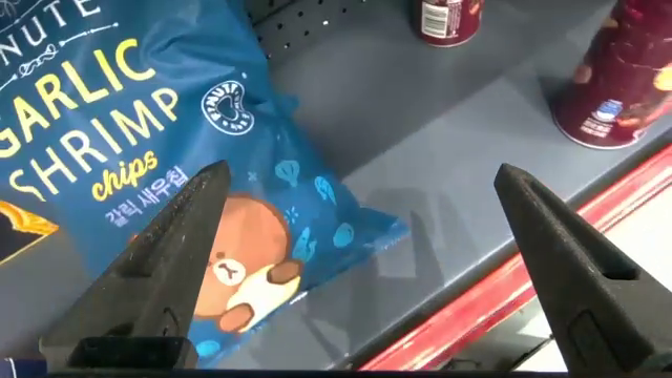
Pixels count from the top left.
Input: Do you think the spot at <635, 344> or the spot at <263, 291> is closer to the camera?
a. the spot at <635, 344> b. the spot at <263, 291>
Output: a.
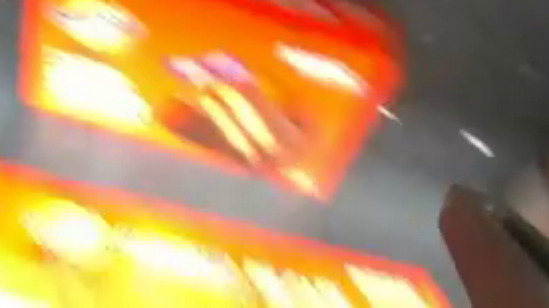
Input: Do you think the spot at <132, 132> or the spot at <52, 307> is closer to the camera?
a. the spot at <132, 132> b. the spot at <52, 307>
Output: b.
